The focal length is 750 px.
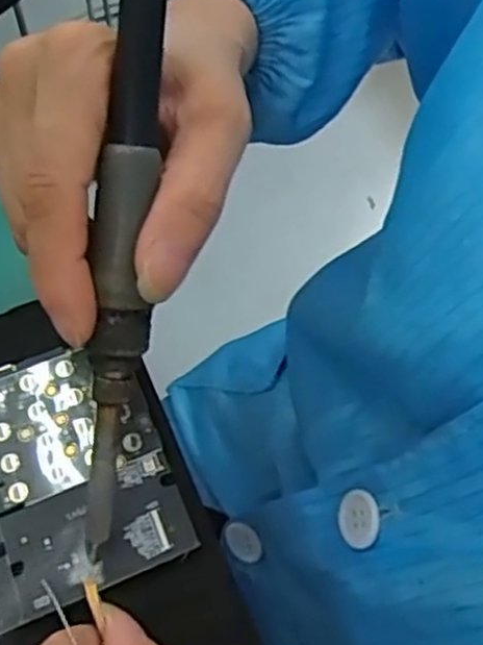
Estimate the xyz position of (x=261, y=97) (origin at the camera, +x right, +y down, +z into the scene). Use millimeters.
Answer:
(8, -91, 295)

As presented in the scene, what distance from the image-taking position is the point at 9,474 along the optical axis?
0.24 m

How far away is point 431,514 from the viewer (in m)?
0.26

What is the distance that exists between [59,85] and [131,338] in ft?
0.24

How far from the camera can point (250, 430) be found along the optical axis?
1.298ft

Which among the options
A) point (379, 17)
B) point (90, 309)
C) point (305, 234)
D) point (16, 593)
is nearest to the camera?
point (90, 309)

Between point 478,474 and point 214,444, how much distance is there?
0.20 m

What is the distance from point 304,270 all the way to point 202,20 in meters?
0.54

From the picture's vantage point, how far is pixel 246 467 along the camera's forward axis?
383 mm

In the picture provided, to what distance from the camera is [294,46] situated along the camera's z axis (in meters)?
0.28

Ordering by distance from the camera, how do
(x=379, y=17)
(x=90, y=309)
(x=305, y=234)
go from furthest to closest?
(x=305, y=234)
(x=379, y=17)
(x=90, y=309)

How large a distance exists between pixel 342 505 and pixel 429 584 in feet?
0.17

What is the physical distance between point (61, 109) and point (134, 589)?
144 mm

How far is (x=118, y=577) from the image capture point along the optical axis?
23.4 cm

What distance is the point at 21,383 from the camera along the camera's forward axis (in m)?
0.26

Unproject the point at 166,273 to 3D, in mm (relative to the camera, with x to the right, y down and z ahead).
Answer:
(-20, -13, 199)

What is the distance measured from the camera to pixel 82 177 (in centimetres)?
19.2

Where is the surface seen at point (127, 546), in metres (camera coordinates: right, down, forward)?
(-0.036, 0.068, 0.238)

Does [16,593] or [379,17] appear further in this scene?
[379,17]

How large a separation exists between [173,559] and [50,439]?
0.06 meters

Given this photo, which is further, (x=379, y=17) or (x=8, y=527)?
(x=379, y=17)

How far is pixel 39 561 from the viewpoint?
0.23 metres
